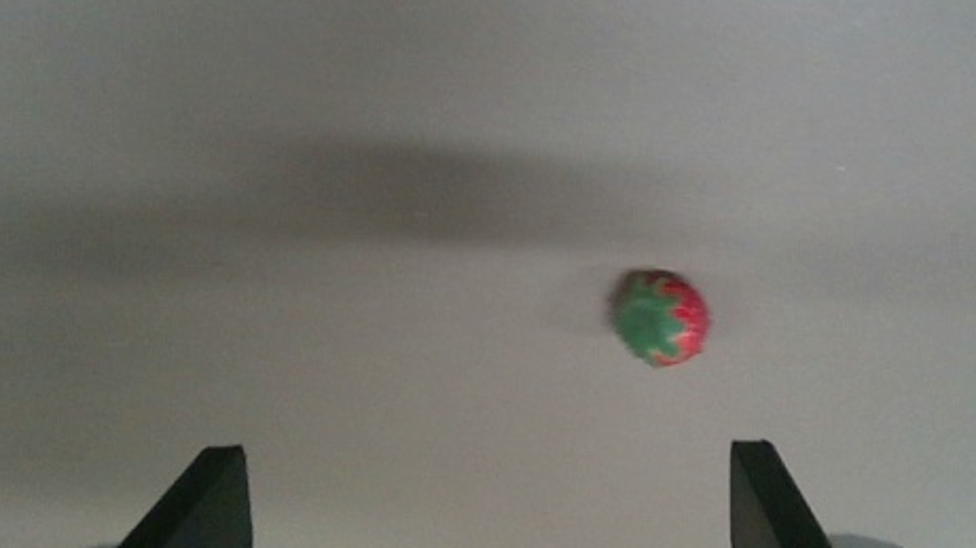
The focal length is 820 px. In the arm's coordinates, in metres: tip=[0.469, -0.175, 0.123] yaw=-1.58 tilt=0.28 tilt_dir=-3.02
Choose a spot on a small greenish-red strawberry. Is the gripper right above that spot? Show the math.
Small greenish-red strawberry: at (659, 320)
Where the gripper would land: (494, 190)
Error right in the picture ≈ 0.055 m
Error up in the picture ≈ -0.042 m
Picture right, in the arm's axes = (cos(yaw), sin(yaw)) = (cos(-1.58), sin(-1.58)) = (-0.009, -1.000)
Picture up, in the arm's axes = (-sin(yaw), cos(yaw)) = (1.000, -0.009)
Move = error right × picture right + error up × picture up = 0.055 × (-0.009, -1.000) + (-0.042) × (1.000, -0.009) = (-0.042, -0.055) m
Target = tip + move = (0.469, -0.175) + (-0.042, -0.055) = (0.427, -0.230) m
Length of the move = √((-0.042)² + (-0.055)²) = 0.069 m
Lined up (within 0.02 m)? 0.069 ≥ 0.02, so no
